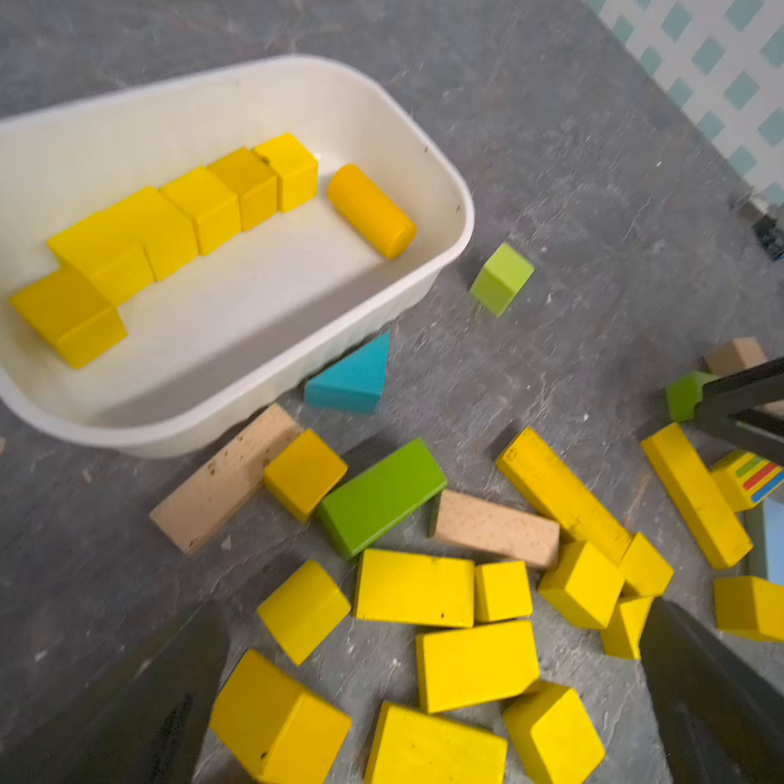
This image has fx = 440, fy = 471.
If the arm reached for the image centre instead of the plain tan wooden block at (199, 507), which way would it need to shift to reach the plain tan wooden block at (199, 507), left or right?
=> left
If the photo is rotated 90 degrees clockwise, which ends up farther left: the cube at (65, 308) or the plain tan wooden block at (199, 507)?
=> the plain tan wooden block
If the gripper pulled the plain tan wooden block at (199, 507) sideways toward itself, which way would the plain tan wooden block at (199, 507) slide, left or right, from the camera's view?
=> right
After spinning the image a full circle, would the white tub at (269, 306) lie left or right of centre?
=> left
